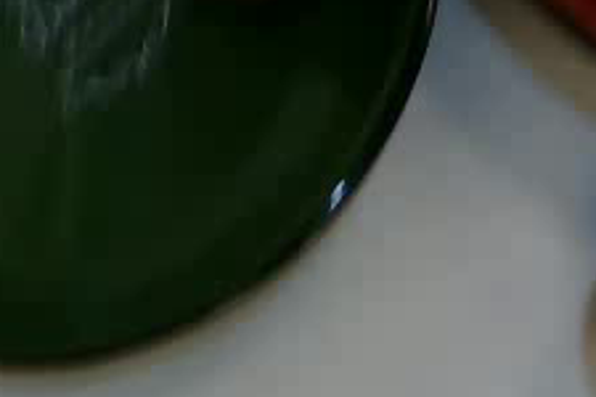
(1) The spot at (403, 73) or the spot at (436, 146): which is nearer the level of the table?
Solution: the spot at (436, 146)
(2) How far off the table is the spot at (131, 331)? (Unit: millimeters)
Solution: 20 millimetres
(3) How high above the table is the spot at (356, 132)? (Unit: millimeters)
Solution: 18 millimetres
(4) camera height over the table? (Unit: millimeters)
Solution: 450 millimetres
